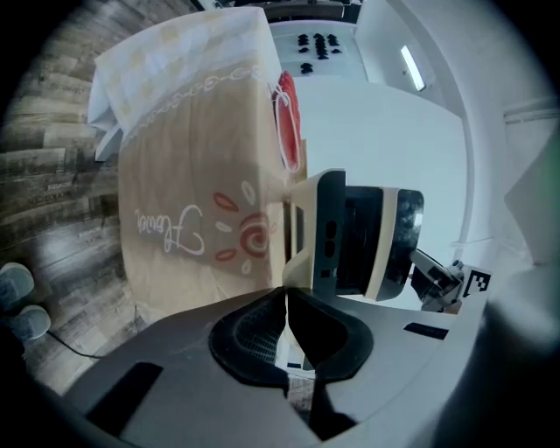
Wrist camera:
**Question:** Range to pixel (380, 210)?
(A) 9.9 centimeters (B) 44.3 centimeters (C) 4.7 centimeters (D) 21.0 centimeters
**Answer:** D

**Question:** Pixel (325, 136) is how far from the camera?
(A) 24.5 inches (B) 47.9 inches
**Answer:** A

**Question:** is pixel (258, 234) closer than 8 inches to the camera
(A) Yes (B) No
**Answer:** A

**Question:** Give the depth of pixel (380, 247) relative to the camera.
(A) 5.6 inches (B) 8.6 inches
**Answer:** B

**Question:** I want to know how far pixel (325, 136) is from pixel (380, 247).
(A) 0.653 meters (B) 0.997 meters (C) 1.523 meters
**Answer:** A

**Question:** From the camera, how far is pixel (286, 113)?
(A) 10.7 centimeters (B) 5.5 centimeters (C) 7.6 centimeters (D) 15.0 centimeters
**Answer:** D

